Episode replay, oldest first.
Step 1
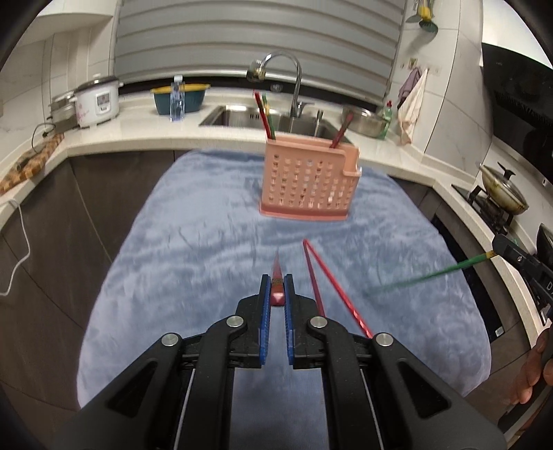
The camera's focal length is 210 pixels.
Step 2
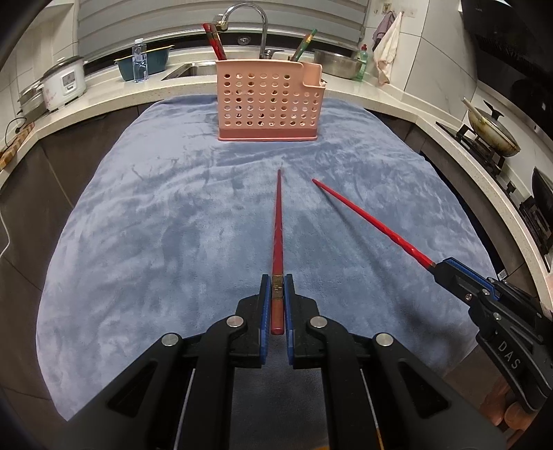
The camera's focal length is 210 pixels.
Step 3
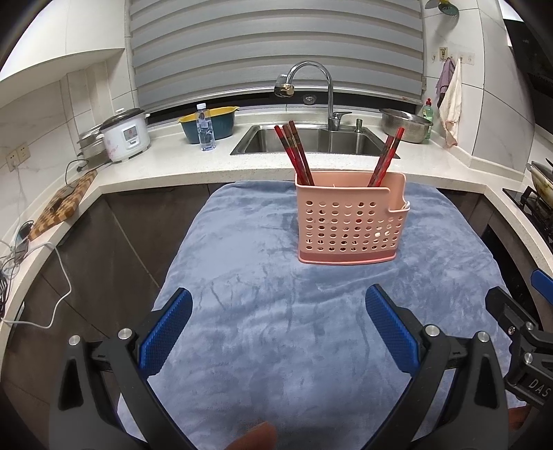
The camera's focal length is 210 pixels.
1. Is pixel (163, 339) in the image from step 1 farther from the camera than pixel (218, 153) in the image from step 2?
nope
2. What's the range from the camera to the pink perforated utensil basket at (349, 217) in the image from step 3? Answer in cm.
30.1
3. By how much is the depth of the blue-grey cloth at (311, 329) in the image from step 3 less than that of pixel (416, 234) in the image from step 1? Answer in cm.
15.7
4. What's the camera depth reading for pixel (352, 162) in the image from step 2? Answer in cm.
33.1
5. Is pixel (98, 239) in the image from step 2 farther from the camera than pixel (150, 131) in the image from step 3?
nope
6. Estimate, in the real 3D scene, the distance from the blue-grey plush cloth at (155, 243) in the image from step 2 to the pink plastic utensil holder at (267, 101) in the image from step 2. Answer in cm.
26.8
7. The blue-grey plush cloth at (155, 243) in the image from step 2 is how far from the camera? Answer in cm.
19.5
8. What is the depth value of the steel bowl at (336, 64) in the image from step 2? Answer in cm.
73.8
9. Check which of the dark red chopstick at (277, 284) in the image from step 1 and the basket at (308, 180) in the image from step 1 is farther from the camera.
basket
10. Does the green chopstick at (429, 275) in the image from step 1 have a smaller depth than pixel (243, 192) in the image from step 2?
nope
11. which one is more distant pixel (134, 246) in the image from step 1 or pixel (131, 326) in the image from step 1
pixel (134, 246) in the image from step 1
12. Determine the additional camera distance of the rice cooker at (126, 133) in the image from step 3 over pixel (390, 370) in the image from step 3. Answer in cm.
52.2
